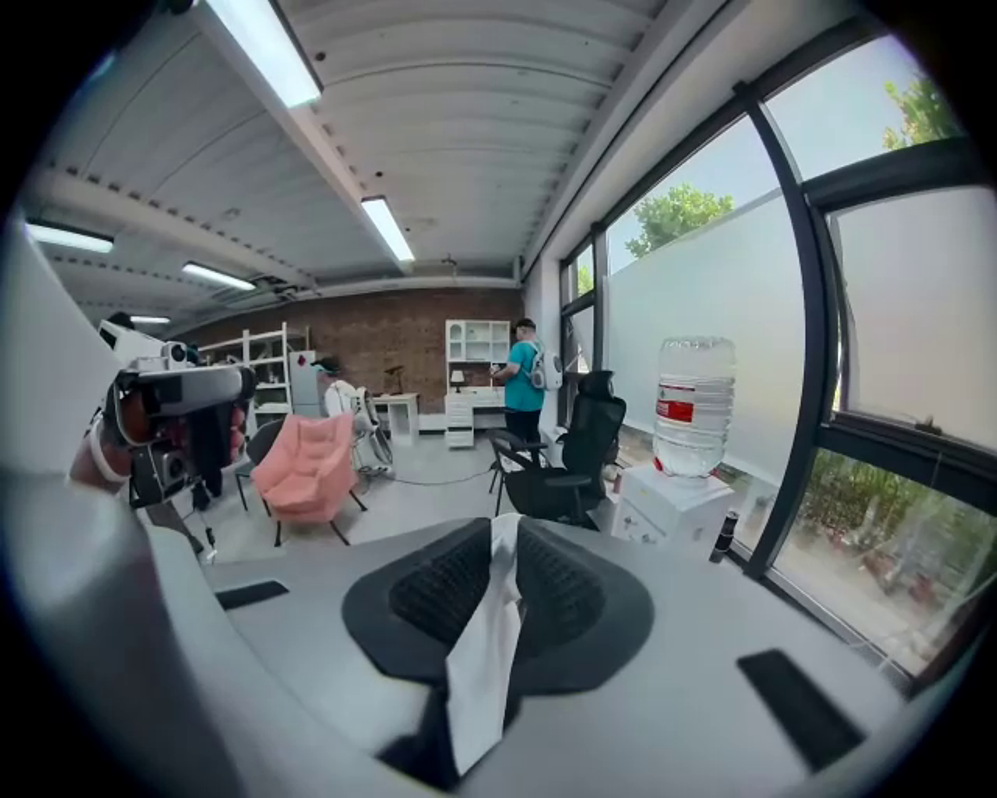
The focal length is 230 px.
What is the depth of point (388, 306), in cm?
379.3
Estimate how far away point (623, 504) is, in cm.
82.2
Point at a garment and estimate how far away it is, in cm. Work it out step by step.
Pixel: (521, 395)
Edge pixels: (524, 342), (524, 410)
Size in pixels = 410 − 342 = 68 px
Physical size ≈ 74.3 cm
Distance = focal length × physical size ÷ size in pixels = 230 × 74.3 ÷ 68 = 251.3 cm
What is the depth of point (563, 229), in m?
2.16
